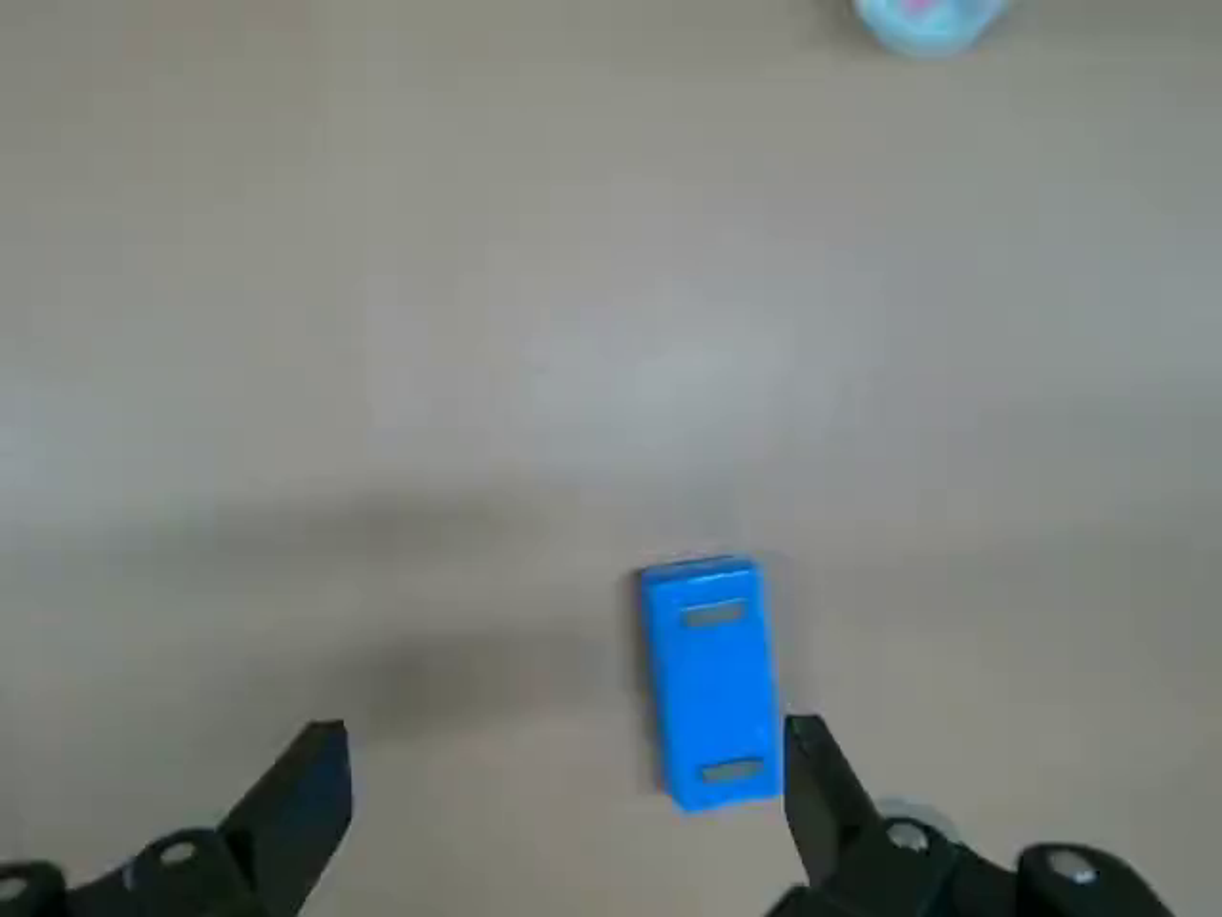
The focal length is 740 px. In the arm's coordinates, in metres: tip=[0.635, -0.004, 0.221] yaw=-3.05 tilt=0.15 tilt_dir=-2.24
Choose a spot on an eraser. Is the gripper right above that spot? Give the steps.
Eraser: pixel (711, 679)
Going straight down, the gripper lands at: (554, 570)
Gap right in the image ≈ 0.071 m
Gap up in the image ≈ -0.047 m
Image right, in the arm's axes = (cos(yaw), sin(yaw)) = (cos(-3.05), sin(-3.05)) = (-0.996, -0.091)
Image up, in the arm's axes = (-sin(yaw), cos(yaw)) = (0.091, -0.996)
Move = gap right × image right + gap up × image up = 0.071 × (-0.996, -0.091) + (-0.047) × (0.091, -0.996) = (-0.075, 0.040) m
Target = tip + move = (0.635, -0.004) + (-0.075, 0.040) = (0.560, 0.036) m
Distance to move = √((-0.075)² + 0.040²) = 0.085 m
Lined up (within 0.02 m)? 0.085 ≥ 0.02, so no
